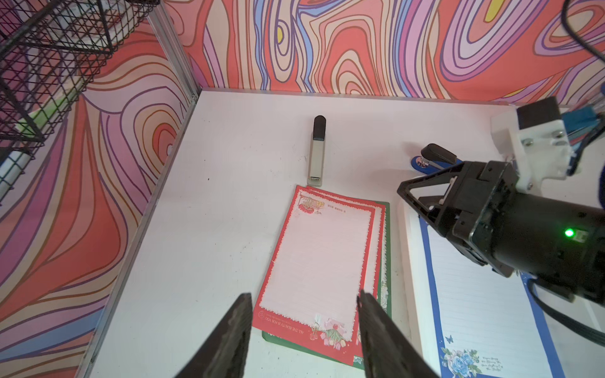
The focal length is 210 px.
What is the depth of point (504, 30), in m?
0.501
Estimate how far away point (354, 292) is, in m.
0.366
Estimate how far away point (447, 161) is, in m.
0.443
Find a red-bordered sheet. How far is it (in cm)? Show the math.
Position in the image: (316, 335)
Edges: (271, 258), (362, 286)
Span in the image = √((362 - 271)² + (286 - 258)²) = 95 px
Physical span ≈ 16.7 cm
Distance = focal length × physical span / span in the image = 210 × 16.7 / 95 = 36.9 cm
